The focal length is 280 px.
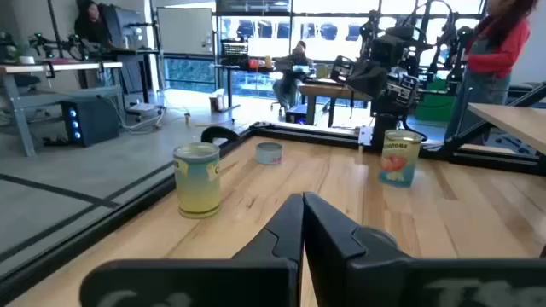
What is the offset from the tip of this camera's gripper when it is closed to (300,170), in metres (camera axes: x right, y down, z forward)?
(0.043, 0.012, 0.487)

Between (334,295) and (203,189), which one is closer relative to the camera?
(334,295)

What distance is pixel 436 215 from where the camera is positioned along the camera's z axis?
451 millimetres

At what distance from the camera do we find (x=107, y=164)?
261.8 cm

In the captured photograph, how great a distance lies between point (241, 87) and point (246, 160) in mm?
4466

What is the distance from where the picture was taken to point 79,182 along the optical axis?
2.24 m

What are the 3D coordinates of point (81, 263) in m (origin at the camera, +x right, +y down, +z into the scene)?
(-0.228, 0.125, 0.321)

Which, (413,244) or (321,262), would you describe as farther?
(413,244)

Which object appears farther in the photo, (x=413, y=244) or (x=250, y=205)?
(x=250, y=205)

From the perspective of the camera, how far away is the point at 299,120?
110.02 inches

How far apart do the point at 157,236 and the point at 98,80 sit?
12.418ft

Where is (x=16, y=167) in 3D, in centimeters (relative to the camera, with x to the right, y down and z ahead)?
(-231.6, 9.9, 244.7)

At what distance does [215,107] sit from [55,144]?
2.29m

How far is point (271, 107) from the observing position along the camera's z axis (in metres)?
4.49

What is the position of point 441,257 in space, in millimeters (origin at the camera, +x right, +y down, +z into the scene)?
(216, 131, 357)

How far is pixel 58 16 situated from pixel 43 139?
5.309 ft

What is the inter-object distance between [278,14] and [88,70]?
108.50 inches

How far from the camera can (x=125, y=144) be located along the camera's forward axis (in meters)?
3.14

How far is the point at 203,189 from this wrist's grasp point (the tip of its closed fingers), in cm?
31.8

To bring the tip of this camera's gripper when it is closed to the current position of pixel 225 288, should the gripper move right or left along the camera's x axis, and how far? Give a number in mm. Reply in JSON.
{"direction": "left", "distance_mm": 17}

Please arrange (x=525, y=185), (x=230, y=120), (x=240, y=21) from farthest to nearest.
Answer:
1. (x=240, y=21)
2. (x=230, y=120)
3. (x=525, y=185)

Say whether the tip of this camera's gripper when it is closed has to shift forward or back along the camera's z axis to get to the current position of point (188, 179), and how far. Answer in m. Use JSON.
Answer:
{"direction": "forward", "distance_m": 0.285}

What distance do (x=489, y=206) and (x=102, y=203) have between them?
86.99 inches

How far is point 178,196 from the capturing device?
41.8cm

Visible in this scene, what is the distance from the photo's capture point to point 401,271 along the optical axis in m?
0.04

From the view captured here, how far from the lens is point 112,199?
6.640ft

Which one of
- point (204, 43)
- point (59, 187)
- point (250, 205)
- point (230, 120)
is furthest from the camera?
point (204, 43)
